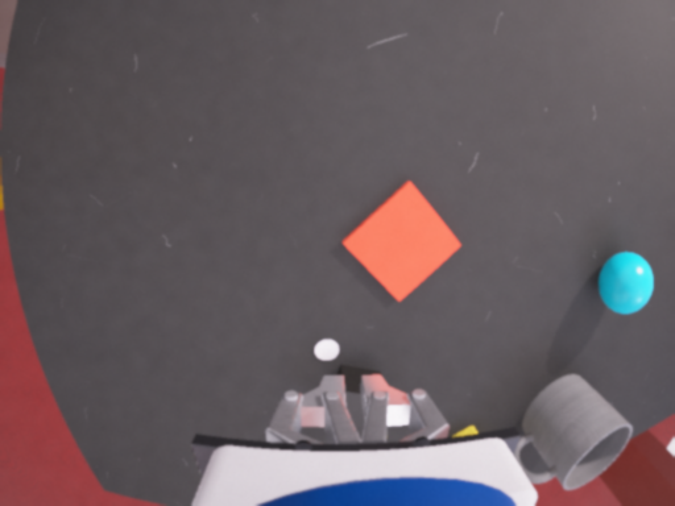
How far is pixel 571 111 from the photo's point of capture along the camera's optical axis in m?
0.21

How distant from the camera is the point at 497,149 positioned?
21.8cm

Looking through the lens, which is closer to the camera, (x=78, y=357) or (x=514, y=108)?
(x=514, y=108)

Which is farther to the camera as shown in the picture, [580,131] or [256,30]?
[580,131]

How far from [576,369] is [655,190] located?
21.5cm

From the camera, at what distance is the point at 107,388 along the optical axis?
24.6cm

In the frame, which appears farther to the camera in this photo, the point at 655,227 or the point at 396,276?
the point at 655,227

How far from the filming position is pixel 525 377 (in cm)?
28.4

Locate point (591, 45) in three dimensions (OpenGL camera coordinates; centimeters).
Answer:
(22.2, 18.2, -19.6)

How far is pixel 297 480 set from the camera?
6.8 centimetres

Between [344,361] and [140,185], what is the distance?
20.0 centimetres

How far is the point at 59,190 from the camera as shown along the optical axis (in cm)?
19.4

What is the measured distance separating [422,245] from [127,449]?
1.182 ft

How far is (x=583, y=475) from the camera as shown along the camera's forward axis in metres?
0.24

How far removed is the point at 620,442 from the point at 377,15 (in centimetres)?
45.4

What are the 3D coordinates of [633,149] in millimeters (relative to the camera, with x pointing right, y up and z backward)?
(286, 100, -227)

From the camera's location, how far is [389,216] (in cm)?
21.9
